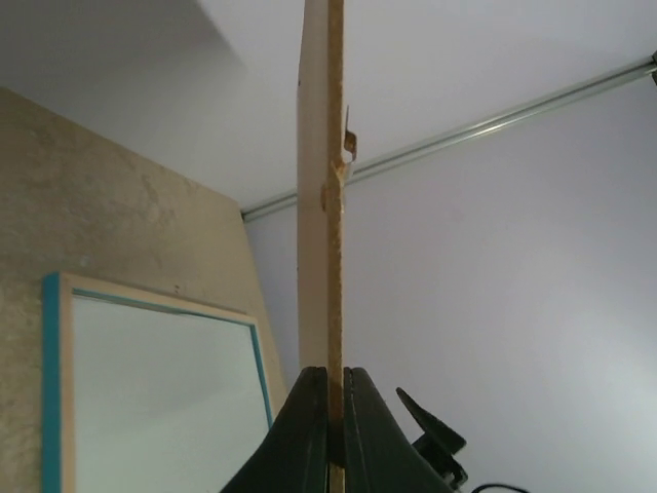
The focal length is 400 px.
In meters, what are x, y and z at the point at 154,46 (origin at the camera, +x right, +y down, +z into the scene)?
(-0.190, -0.218, 0.430)

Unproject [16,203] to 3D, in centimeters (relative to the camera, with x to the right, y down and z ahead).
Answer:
(-31.1, -4.4, 39.4)

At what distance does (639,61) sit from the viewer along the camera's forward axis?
824mm

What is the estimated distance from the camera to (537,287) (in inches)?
33.09

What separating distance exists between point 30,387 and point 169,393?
0.186m

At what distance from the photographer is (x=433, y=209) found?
0.911 meters

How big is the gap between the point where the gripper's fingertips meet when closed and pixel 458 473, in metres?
0.368

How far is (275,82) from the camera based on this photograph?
549 millimetres

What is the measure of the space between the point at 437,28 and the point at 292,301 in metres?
0.642

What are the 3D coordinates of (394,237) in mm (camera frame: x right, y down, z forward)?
(149, -23, 924)

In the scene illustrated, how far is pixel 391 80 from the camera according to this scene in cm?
63.2

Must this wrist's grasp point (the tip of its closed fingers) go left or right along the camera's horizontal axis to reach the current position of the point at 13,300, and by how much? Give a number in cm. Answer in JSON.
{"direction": "left", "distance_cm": 28.8}

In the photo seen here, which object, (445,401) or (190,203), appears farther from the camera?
(445,401)

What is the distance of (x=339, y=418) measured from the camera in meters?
0.080

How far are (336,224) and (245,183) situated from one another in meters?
0.802

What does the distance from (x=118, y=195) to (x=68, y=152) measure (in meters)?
0.083

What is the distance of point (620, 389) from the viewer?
30.61 inches

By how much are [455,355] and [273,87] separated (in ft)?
2.129

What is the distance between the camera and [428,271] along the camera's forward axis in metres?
0.899

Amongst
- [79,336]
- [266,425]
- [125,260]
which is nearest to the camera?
[79,336]

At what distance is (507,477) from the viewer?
816mm

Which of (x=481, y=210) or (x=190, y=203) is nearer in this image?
(x=190, y=203)

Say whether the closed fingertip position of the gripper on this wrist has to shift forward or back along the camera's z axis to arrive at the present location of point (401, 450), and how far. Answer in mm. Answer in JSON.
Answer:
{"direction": "back", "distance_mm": 39}

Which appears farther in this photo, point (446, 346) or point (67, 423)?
point (446, 346)

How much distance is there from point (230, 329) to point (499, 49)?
0.649 metres

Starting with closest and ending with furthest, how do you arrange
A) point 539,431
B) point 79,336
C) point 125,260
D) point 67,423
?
point 67,423
point 79,336
point 125,260
point 539,431

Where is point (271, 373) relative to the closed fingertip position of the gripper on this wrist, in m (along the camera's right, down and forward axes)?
(-0.122, 0.224, 0.729)
